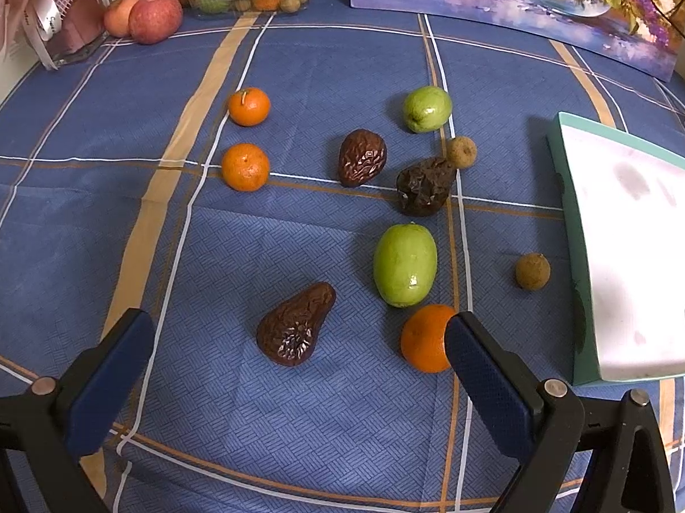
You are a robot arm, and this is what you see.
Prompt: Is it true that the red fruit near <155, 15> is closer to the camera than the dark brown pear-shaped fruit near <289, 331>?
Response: no

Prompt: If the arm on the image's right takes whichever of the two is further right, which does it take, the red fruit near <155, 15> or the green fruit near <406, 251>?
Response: the green fruit

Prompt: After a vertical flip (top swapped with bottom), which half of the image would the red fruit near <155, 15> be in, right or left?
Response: left

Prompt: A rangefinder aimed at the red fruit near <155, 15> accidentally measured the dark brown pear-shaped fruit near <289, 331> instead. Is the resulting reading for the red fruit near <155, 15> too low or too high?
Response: too low

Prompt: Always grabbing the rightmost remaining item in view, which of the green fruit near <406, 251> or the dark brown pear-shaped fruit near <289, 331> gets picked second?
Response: the dark brown pear-shaped fruit

